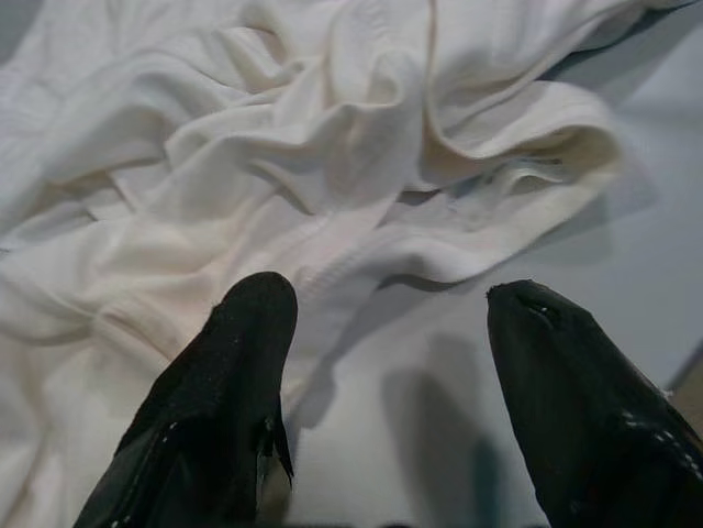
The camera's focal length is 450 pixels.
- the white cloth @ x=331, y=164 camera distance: 0.140m
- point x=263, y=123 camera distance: 0.156m
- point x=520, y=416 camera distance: 0.085m
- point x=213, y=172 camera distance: 0.142m
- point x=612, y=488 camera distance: 0.062m
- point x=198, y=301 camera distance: 0.146m
